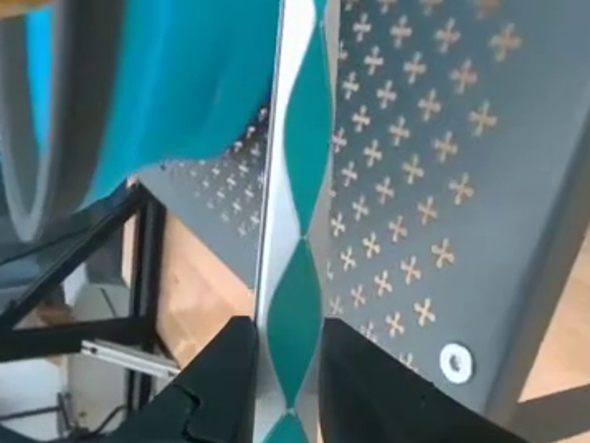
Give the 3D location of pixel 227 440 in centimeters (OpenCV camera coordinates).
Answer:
(-0.8, 2.5, 6.0)

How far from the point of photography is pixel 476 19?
0.398 feet

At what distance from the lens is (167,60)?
13.2 centimetres

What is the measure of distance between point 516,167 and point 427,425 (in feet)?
0.22

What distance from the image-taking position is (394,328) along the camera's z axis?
14.4cm

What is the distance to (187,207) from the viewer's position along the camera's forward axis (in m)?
0.26

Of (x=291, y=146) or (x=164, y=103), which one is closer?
(x=291, y=146)

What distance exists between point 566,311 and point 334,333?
0.21 m

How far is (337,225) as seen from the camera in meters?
0.16

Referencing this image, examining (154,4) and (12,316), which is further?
(12,316)

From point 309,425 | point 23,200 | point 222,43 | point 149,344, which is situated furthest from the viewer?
point 149,344

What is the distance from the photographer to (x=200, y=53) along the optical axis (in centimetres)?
14.2

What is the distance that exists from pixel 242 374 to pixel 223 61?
102mm

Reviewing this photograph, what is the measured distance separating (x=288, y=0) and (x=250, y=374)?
2.42 inches

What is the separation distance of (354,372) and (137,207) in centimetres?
65.3

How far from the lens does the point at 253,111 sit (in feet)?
0.58

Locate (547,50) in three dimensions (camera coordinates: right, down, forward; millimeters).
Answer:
(48, -33, 109)

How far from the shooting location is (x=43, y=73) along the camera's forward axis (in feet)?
0.81

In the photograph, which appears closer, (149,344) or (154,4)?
(154,4)

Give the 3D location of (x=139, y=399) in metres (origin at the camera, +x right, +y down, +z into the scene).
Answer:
(-0.239, 0.273, 0.791)

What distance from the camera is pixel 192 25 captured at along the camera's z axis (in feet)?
0.44

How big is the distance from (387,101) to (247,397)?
9.3 centimetres

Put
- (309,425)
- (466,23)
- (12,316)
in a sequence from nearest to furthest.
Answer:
(309,425) → (466,23) → (12,316)
